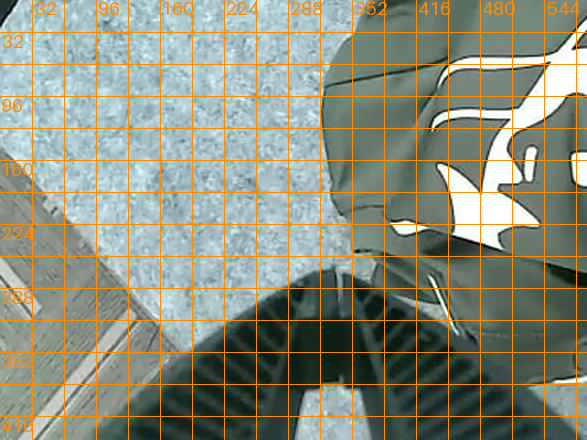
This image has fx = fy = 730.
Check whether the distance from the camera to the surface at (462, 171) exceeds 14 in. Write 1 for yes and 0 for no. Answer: 0
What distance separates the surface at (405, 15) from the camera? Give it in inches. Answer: 11.1 in
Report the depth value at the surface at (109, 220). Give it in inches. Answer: 14.0 in
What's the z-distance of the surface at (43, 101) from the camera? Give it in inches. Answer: 14.6 in
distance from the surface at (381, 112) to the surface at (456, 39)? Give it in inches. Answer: 1.6 in
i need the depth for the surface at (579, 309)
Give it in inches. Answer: 8.5 in
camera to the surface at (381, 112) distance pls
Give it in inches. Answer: 11.2 in
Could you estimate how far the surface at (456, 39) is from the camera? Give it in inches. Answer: 10.7 in
